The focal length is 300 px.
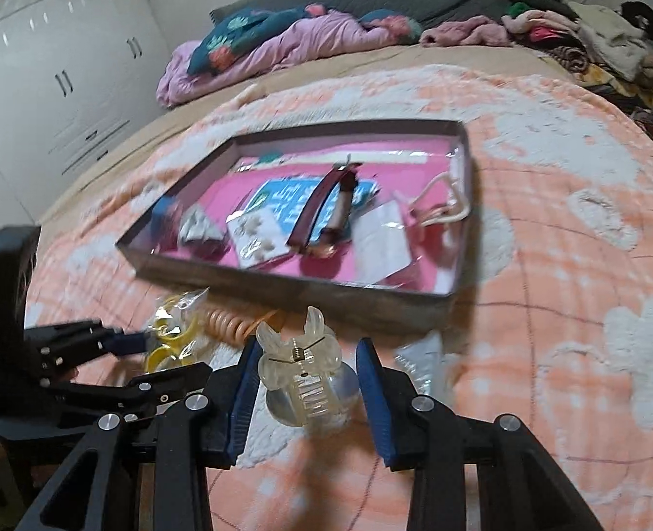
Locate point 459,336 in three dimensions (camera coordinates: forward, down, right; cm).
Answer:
(15.3, 3.9, 7.5)

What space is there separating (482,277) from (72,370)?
0.288 meters

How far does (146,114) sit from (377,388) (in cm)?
293.2

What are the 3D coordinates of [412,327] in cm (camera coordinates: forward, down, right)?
(15.5, 3.3, 4.7)

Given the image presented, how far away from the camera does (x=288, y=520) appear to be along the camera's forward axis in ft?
0.350

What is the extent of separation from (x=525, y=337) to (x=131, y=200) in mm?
560

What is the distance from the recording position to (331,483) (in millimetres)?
119

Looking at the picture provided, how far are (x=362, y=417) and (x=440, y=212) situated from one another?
0.125 m

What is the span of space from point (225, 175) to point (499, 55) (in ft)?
3.526

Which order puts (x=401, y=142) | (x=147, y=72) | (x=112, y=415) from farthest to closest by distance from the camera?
(x=147, y=72) → (x=401, y=142) → (x=112, y=415)

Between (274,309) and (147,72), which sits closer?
(274,309)

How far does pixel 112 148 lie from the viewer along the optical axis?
1862 millimetres

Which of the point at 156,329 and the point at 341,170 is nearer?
the point at 156,329

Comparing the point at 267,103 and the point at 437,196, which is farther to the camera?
the point at 267,103

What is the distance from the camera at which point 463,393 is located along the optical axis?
13.2cm

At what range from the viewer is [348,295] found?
0.500ft

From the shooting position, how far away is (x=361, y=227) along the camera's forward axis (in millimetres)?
223

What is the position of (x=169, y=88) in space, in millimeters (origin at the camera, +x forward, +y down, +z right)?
(1350, -1043, -893)

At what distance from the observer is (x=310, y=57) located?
1.225 m

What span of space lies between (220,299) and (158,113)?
9.365 feet

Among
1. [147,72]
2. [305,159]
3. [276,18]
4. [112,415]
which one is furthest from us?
[147,72]

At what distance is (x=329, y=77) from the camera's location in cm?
78.5

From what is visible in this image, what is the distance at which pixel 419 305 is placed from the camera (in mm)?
137
